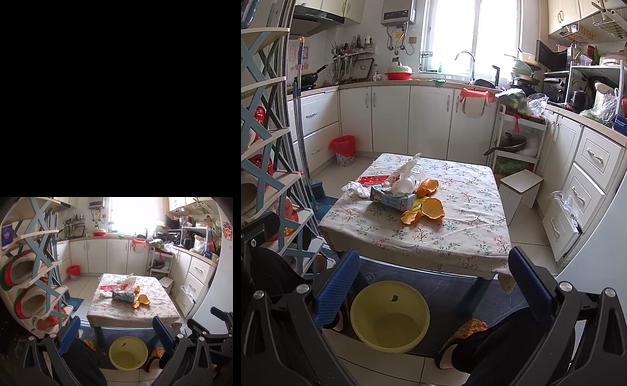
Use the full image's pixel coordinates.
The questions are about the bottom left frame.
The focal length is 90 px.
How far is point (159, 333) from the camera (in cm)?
8.7
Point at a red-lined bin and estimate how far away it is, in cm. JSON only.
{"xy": [73, 272], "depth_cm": 146.4}
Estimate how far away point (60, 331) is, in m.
0.07
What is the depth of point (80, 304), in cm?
106.7
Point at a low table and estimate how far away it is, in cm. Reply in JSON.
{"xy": [116, 312], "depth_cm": 43.2}
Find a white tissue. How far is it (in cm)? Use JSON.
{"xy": [104, 293], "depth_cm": 52.7}
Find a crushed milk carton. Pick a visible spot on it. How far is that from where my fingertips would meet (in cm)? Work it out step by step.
Where the fingertips would meet: pixel (115, 314), depth ≈ 13.1 cm
Crushed milk carton: pixel (124, 297), depth ≈ 47.4 cm
Forward = object depth − fingertip depth = 47.4 − 13.1 = 34.3 cm
Right of the fingertips ≈ 4.3 cm
Down from the fingertips ≈ -0.3 cm
Straight-line distance = √(forward² + right² + down²) = √(34.3² + 4.3² + (-0.3)²) = 34.6 cm
